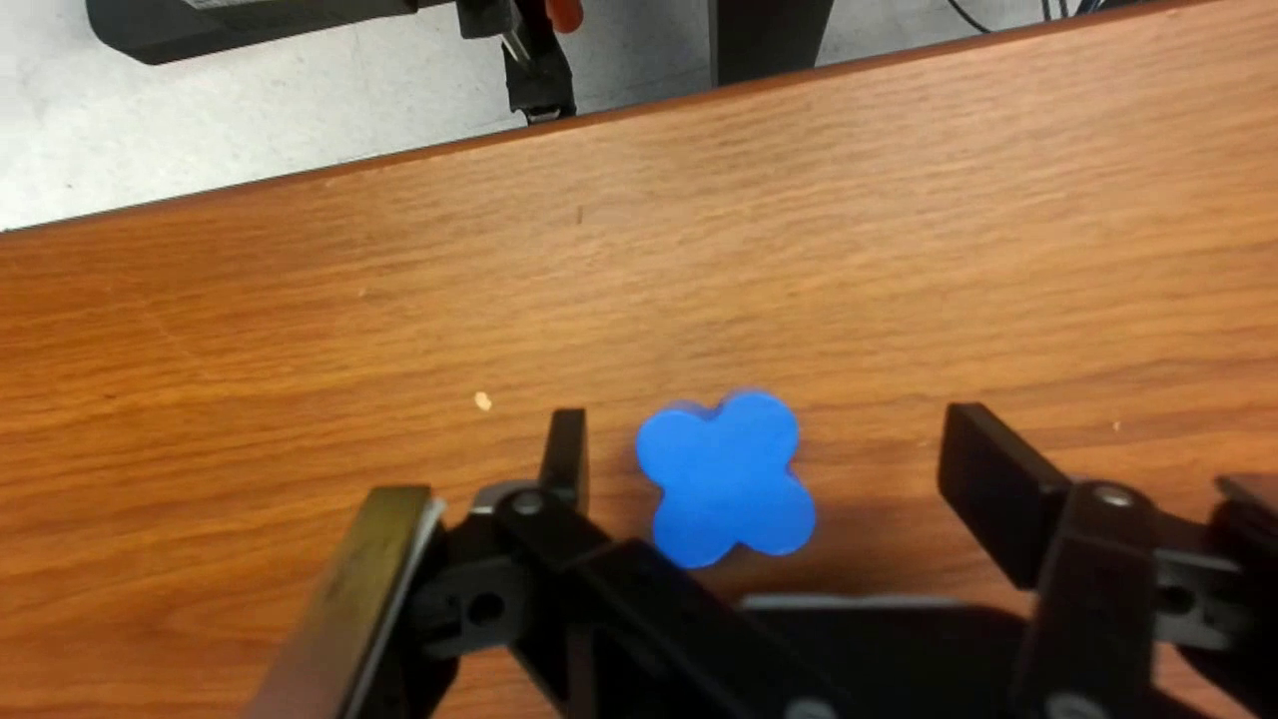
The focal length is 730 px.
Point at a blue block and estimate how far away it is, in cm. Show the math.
Pixel: (728, 479)
Edges: (710, 408), (739, 546)
Apparent size = √((739 − 710)² + (546 − 408)²) = 141 px
Real size ≈ 3.3 cm
Depth = focal length × real size ÷ apparent size = 730 × 3.3 ÷ 141 = 17.1 cm
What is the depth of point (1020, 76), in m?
0.198
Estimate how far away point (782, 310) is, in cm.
20.6
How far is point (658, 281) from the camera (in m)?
0.209
